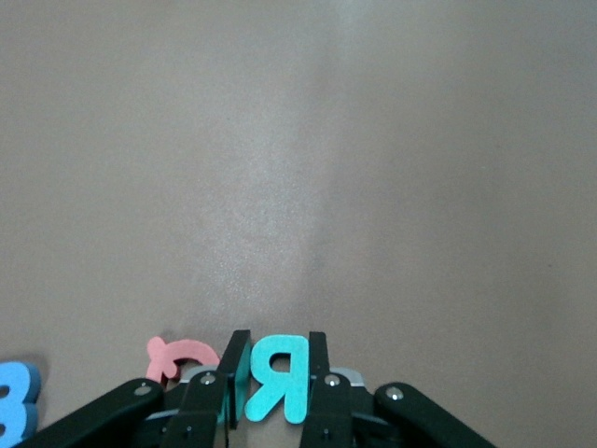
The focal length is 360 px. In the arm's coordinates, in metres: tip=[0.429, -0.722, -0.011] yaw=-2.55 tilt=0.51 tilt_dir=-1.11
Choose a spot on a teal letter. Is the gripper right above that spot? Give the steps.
Teal letter: at (289, 385)
Where the gripper would land: (278, 364)
Offset right in the picture ≈ 0.005 m
Offset up in the picture ≈ -0.008 m
Picture right, in the arm's axes = (cos(yaw), sin(yaw)) = (cos(-2.55), sin(-2.55)) = (-0.830, -0.558)
Picture up, in the arm's axes = (-sin(yaw), cos(yaw)) = (0.558, -0.830)
Move = offset right × picture right + offset up × picture up = 0.005 × (-0.830, -0.558) + (-0.008) × (0.558, -0.830) = (-0.009, 0.004) m
New position = tip + move = (0.429, -0.722) + (-0.009, 0.004) = (0.420, -0.718) m
Distance to move = √((-0.009)² + 0.004²) = 0.010 m
Lined up (within 0.02 m)? 0.010 < 0.02, so yes
